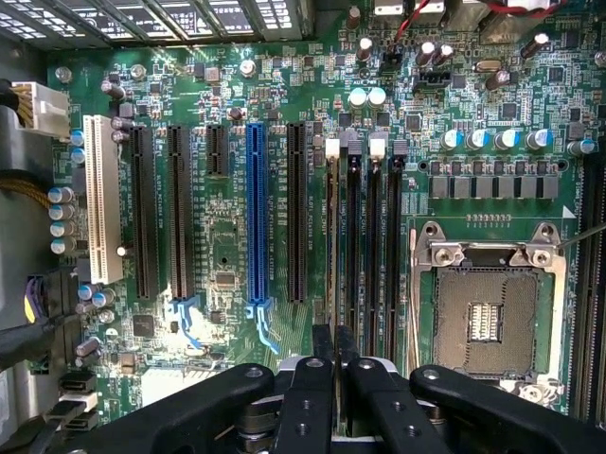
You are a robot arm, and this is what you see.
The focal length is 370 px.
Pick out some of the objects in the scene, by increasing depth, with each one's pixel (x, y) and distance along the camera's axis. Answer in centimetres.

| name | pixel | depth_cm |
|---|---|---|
| silver capacitor | [501, 78] | 16.8 |
| silver capacitor | [427, 49] | 16.9 |
| silver capacitor | [587, 147] | 17.0 |
| black expansion slot | [296, 155] | 18.0 |
| black memory slot | [353, 177] | 18.1 |
| silver capacitor | [109, 88] | 18.1 |
| black memory slot | [374, 175] | 18.2 |
| white expansion slot | [101, 164] | 18.2 |
| green motherboard | [294, 187] | 18.2 |
| black expansion slot | [217, 150] | 18.3 |
| black expansion slot | [179, 175] | 18.4 |
| black expansion slot | [588, 373] | 18.6 |
| blue expansion slot | [259, 302] | 18.6 |
| black memory slot | [393, 238] | 18.6 |
| black expansion slot | [144, 207] | 18.9 |
| silver capacitor | [62, 194] | 19.1 |
| silver capacitor | [62, 228] | 19.3 |
| silver capacitor | [103, 298] | 19.6 |
| silver capacitor | [65, 244] | 19.8 |
| silver capacitor | [91, 344] | 20.2 |

